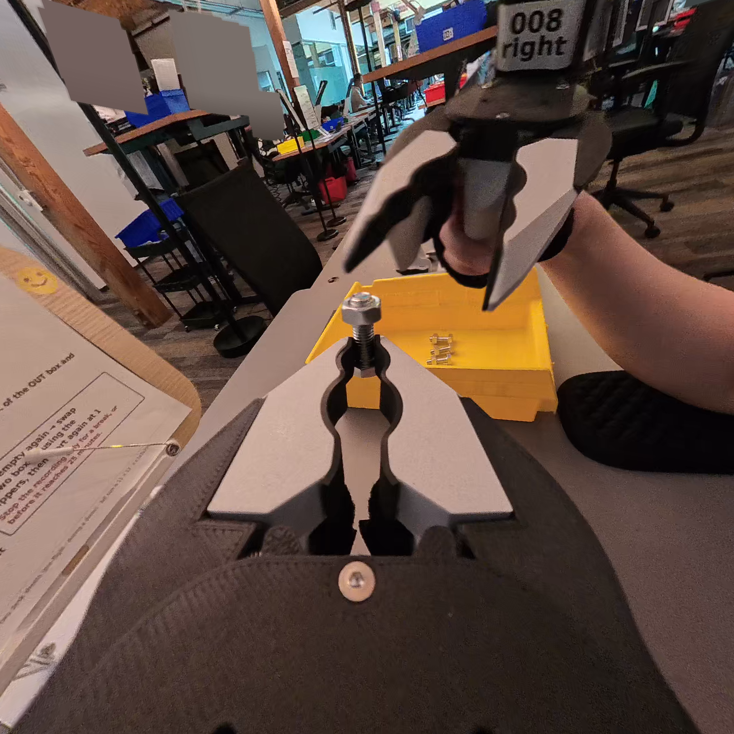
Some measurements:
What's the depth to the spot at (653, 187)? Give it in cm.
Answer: 222.9
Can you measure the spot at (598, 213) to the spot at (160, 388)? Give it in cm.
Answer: 42.6
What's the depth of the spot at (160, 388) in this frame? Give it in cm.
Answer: 31.4
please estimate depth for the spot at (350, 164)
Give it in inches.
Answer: 187.0
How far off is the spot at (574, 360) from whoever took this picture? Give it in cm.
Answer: 42.5
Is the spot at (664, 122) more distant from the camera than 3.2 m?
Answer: No
